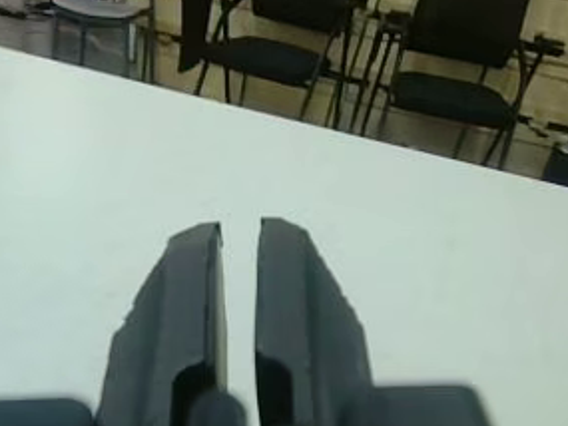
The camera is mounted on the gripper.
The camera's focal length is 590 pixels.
<question>depth from camera for the spot at (76, 178)
Options: 941 millimeters | 443 millimeters</question>
<answer>443 millimeters</answer>
<question>i need the depth for the spot at (369, 66)
Options: 2537 millimeters | 4949 millimeters</question>
<answer>2537 millimeters</answer>
<question>how about the spot at (467, 255), is it farther than 700 millimeters from the camera
Options: No | Yes</question>
<answer>No</answer>
<question>What's the camera's distance to the spot at (503, 106)?
Options: 4851 millimeters | 597 millimeters | 1200 millimeters | 2413 millimeters</question>
<answer>2413 millimeters</answer>
